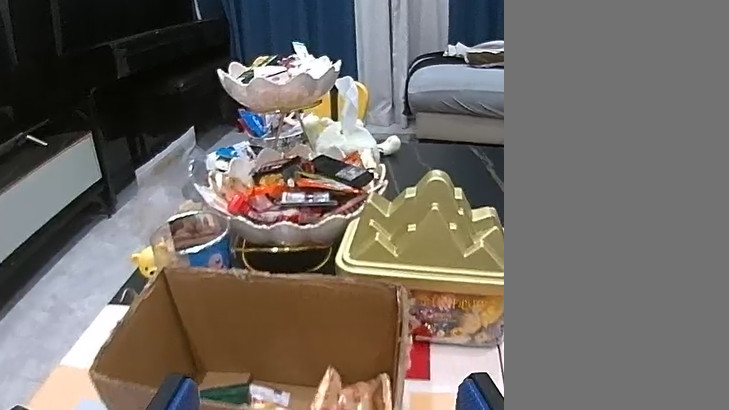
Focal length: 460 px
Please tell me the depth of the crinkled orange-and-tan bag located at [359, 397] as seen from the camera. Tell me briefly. About 380 mm.
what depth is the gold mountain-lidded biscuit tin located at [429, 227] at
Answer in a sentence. It's about 452 mm away.
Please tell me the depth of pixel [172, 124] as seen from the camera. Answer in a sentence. I'd estimate 2224 mm.
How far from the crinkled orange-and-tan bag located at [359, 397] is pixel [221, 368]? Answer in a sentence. That's roughly 168 mm.
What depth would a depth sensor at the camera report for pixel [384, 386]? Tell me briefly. About 399 mm.
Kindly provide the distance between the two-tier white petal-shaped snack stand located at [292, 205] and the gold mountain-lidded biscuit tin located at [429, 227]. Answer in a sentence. It comes to 216 mm.
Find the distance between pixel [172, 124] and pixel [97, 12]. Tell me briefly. roughly 691 mm
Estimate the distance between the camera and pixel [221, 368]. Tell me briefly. Looks like 484 mm.
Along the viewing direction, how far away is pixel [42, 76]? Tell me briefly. 1835 mm, roughly.
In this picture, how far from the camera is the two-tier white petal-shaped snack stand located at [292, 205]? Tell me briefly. Close to 623 mm.
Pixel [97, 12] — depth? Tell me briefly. Approximately 1978 mm.
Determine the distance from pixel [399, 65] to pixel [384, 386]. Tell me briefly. Around 2448 mm.
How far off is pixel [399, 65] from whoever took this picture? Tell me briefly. 2506 mm from the camera.
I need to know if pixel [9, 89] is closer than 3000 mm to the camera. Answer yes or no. yes
